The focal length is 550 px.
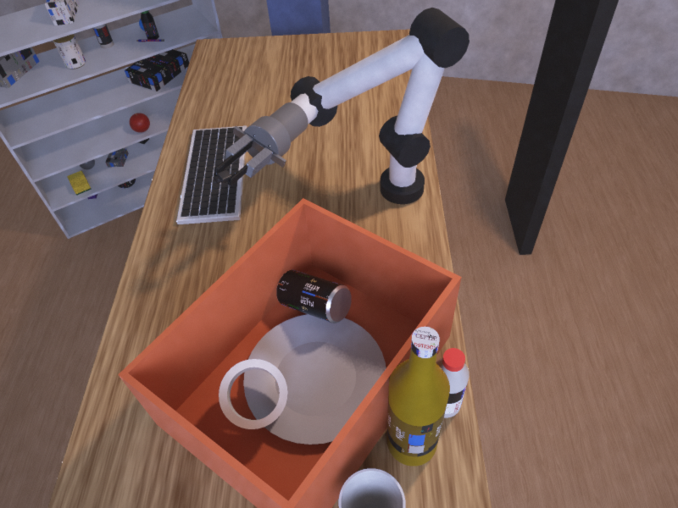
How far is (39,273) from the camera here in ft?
7.479

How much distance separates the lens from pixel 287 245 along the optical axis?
3.092 feet

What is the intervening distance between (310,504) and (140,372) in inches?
11.53

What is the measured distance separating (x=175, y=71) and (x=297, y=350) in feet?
5.568

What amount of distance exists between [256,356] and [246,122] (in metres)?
0.667

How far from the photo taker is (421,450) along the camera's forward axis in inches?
29.91

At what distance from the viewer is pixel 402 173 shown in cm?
110.3

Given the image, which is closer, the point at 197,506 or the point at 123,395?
the point at 197,506

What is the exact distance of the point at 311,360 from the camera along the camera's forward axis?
0.921 m

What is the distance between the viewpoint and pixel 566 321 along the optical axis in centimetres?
200.5

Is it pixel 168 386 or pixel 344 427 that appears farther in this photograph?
pixel 168 386

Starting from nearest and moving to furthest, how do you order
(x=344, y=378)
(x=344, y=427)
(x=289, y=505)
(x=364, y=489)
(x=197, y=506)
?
(x=289, y=505)
(x=344, y=427)
(x=364, y=489)
(x=197, y=506)
(x=344, y=378)

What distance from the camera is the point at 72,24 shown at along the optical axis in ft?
6.203

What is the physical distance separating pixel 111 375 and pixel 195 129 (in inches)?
25.21

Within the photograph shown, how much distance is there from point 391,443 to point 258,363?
0.226 m

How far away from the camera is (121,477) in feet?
2.693

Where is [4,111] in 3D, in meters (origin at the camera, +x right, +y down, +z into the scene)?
(-1.310, -0.560, 2.158)

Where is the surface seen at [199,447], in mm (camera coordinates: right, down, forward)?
(-183, 254, 723)

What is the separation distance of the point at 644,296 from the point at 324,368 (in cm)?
163.3

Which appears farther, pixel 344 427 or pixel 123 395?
pixel 123 395

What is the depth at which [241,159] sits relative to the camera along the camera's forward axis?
1246 mm

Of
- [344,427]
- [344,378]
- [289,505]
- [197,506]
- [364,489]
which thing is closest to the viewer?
[289,505]

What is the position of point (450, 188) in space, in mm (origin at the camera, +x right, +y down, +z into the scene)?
(500, -295, 2471)
